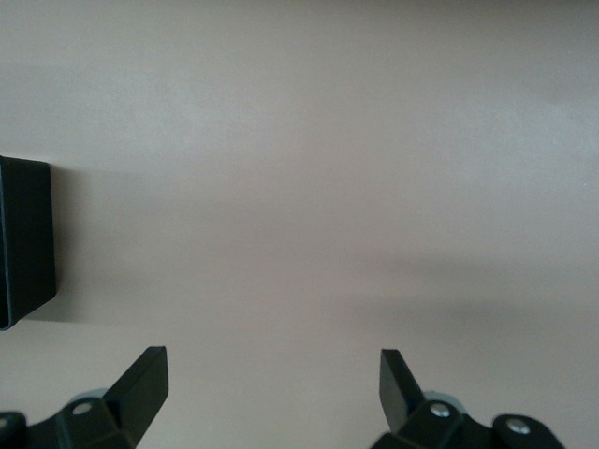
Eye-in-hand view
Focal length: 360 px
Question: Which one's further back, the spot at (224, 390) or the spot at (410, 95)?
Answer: the spot at (224, 390)

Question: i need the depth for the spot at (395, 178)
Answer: about 0.538 metres

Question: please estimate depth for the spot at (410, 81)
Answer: about 0.517 metres

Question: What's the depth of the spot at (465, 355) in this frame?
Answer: about 0.578 metres

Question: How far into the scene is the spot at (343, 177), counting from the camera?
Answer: about 0.540 metres

